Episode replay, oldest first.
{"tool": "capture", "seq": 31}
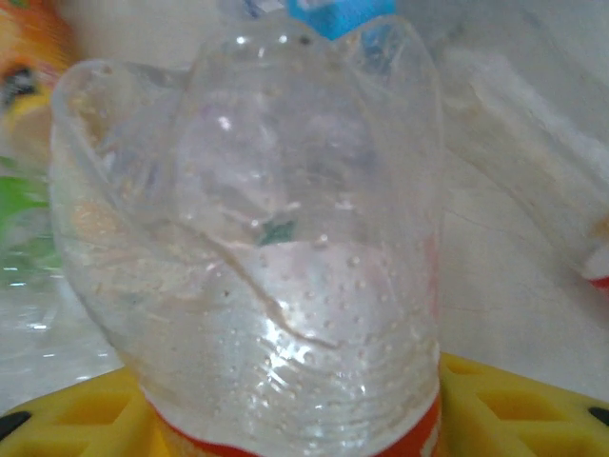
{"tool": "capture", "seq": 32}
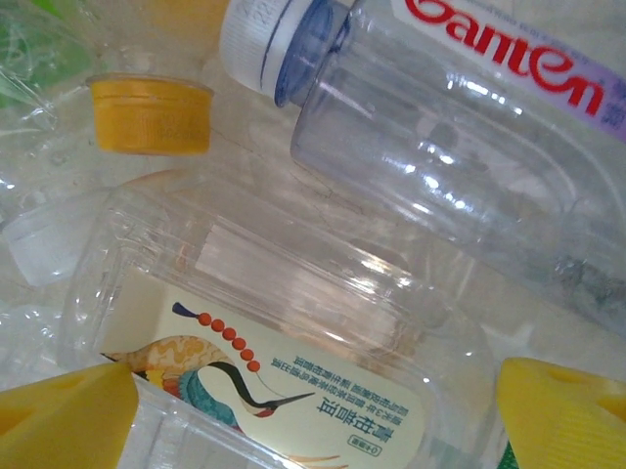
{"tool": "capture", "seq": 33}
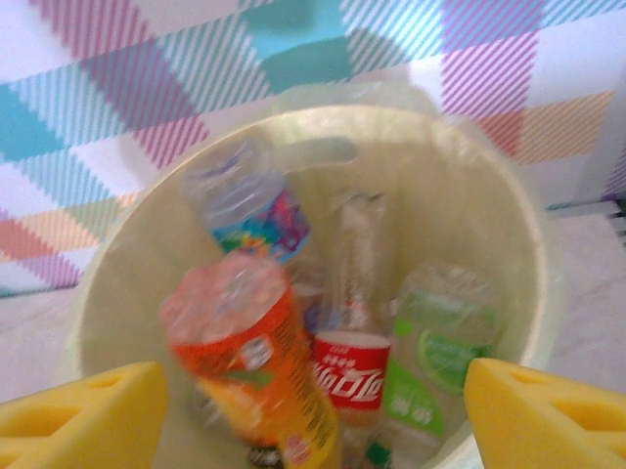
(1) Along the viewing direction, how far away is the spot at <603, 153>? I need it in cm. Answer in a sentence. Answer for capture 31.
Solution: It's 17.9 centimeters away.
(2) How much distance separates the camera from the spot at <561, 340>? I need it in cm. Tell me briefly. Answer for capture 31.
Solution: Close to 18.0 centimeters.
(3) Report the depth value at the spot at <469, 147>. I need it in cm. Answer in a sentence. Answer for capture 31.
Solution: I'd estimate 19.9 centimeters.
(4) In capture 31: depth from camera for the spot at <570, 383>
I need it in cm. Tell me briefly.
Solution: Roughly 17.7 centimeters.
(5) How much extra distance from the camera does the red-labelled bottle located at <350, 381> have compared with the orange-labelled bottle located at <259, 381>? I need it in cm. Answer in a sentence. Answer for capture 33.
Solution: It's 10.4 centimeters deeper.
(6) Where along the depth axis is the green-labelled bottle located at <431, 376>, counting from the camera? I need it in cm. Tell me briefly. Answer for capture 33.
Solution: Roughly 22.7 centimeters from the viewpoint.
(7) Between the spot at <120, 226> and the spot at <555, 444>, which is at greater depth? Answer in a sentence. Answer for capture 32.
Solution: The spot at <120, 226> is more distant.
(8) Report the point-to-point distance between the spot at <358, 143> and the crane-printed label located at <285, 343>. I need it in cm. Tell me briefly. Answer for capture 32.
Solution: roughly 4.8 centimeters
